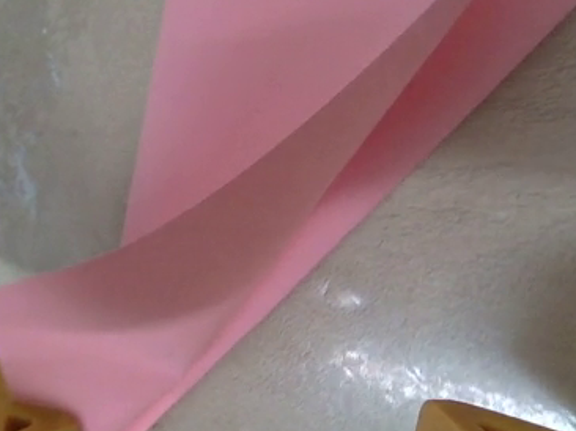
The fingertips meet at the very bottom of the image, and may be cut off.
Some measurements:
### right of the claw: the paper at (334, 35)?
Yes

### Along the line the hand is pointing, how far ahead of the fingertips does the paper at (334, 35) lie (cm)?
4.4 centimeters

